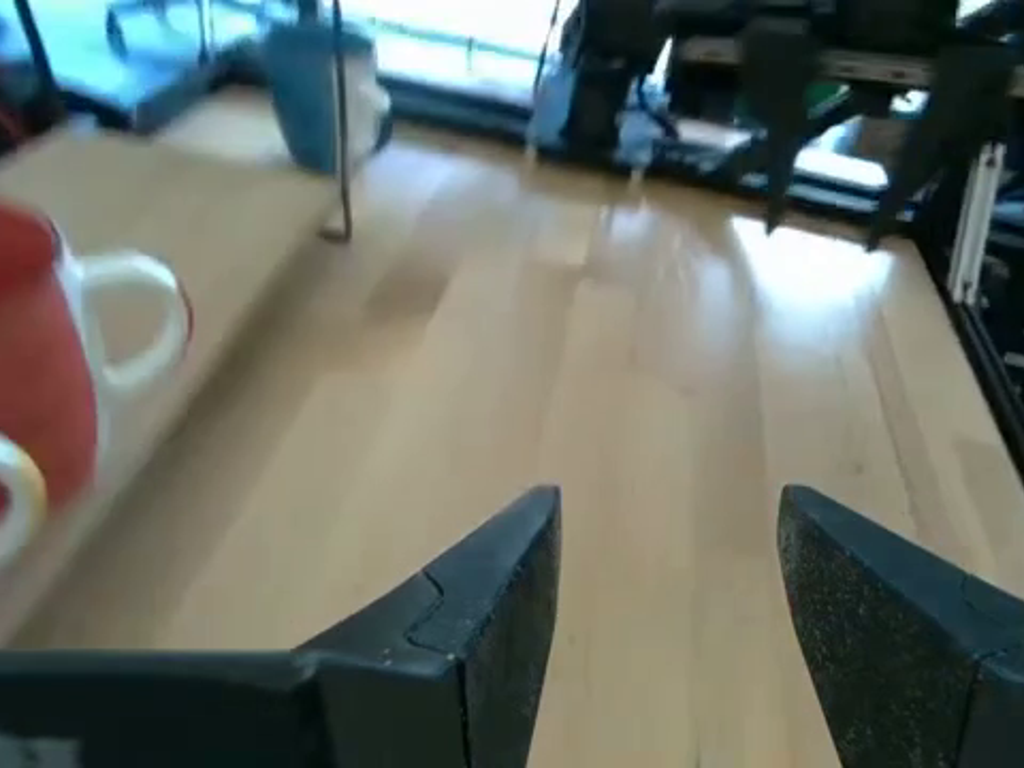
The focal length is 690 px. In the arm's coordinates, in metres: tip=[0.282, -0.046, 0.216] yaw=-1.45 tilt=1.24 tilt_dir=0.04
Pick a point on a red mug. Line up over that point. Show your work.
Red mug: at (22, 380)
Spot straight below the gripper: below the image
Error right in the image ~ -0.188 m
Error up in the image ~ 0.106 m
Image right, in the arm's axes = (cos(yaw), sin(yaw)) = (cos(-1.45), sin(-1.45)) = (0.121, -0.993)
Image up, in the arm's axes = (-sin(yaw), cos(yaw)) = (0.993, 0.121)
Move = error right * image right + error up * image up = -0.188 * (0.121, -0.993) + 0.106 * (0.993, 0.121) = (0.083, 0.200) m
New position = tip + move = (0.282, -0.046) + (0.083, 0.200) = (0.365, 0.154) m
Distance to move = sqrt(0.083**2 + 0.200**2) = 0.217 m
Lined up before the move (within 0.02 m)? 0.217 >= 0.02, so no
